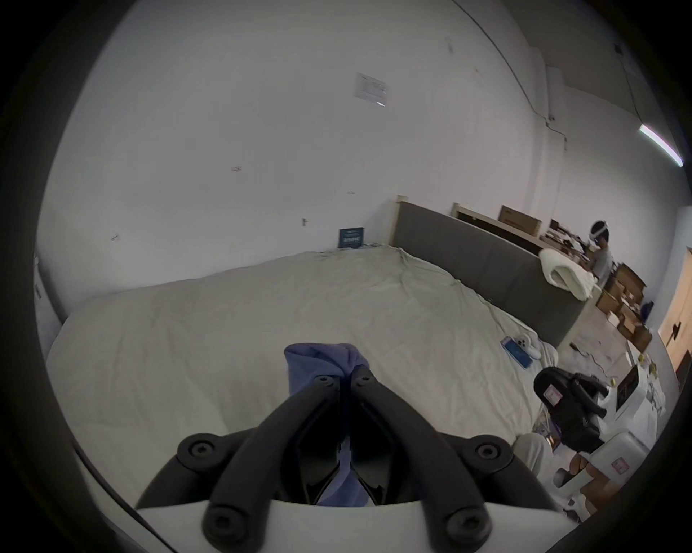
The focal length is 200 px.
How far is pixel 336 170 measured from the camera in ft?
3.240

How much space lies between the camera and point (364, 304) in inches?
29.42

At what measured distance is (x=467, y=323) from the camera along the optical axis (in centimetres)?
67.7

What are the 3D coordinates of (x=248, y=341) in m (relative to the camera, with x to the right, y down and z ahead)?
(-0.287, 0.187, 0.535)

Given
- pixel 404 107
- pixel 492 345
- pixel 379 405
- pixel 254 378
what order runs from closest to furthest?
pixel 379 405 < pixel 254 378 < pixel 492 345 < pixel 404 107

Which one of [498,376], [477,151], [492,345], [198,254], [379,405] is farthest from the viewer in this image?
[477,151]

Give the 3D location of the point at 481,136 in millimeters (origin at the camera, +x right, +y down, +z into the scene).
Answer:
(1358, -1425, 1437)

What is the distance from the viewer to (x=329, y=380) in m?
0.089

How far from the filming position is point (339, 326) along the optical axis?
639 millimetres

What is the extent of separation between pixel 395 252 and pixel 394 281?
13.21 inches

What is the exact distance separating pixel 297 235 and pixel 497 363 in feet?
3.503

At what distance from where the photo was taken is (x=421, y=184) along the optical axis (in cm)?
135.2

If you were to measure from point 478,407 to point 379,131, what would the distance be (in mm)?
1340

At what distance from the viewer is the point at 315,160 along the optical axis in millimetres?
902

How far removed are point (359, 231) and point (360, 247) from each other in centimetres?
10.8

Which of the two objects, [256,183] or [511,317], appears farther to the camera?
[256,183]

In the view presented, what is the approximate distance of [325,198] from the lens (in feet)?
3.404

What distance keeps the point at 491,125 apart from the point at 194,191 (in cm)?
270.5

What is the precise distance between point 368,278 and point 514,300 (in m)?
0.662

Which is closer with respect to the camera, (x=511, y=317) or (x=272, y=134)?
(x=511, y=317)

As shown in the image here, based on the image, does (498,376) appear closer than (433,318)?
Yes

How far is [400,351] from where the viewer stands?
56.8 cm

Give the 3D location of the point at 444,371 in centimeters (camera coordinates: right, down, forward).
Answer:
(28.6, 27.4, 51.1)
